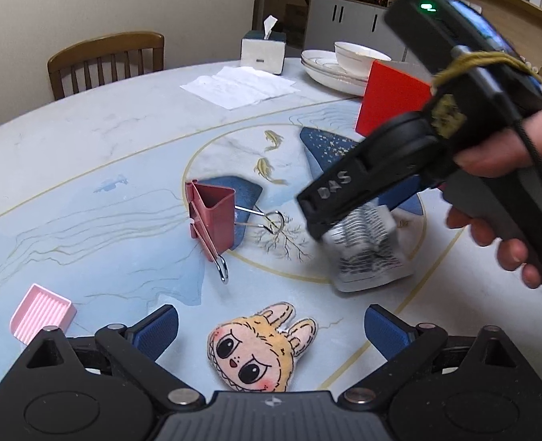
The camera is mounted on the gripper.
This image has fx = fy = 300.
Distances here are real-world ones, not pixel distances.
What's the as-the-crow-flies distance from the spot at pixel column 218, row 210 to the spot at pixel column 406, row 336?
Answer:
5.1 in
How far off is the spot at pixel column 406, row 336 from whoever took this picture?
Answer:
3.8 in
is the spot at pixel column 218, row 210 further away than 20 in from cam
Answer yes or no.
Answer:
No
Are the camera and the spot at pixel column 400, row 365 separated by more than 2 in? Answer yes or no.
Answer:
Yes
The spot at pixel column 470, row 355 closer than 4.9 in to the lens? Answer yes or no.
Answer:
Yes
I'd like to know how much farther the spot at pixel column 243, row 45 is than the spot at pixel column 494, row 315 from where the camera is.
Answer:
12.6 in
How far is the spot at pixel column 470, row 355 to the spot at pixel column 243, row 45?
Answer:
23.6 in
